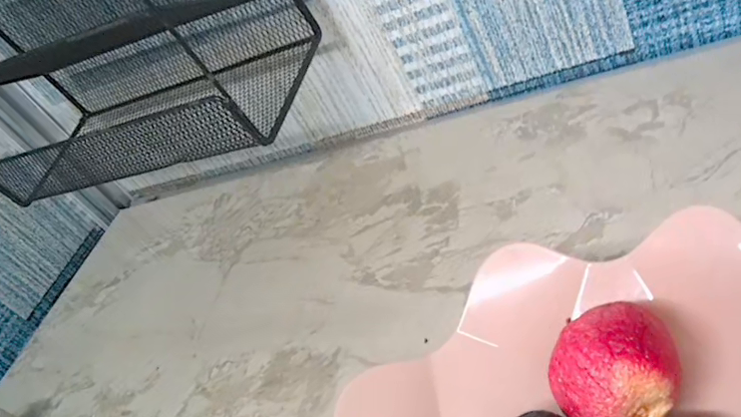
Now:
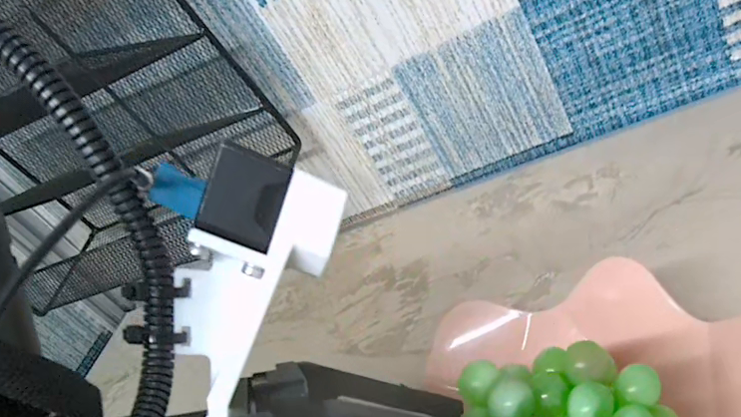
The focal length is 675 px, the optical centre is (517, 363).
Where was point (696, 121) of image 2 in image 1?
out of view
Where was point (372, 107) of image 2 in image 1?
out of view
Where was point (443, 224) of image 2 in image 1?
[478, 144]
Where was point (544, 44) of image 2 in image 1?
out of view
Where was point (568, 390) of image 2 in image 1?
moved
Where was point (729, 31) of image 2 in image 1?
out of view
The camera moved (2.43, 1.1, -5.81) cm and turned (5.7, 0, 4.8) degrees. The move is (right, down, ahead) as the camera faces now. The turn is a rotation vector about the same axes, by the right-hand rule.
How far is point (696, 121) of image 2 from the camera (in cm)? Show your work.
In image 1: out of view, so can't triangulate
Depth ≈ 51.3 cm
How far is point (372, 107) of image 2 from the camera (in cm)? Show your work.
In image 1: out of view, so can't triangulate
Depth ≈ 62.4 cm
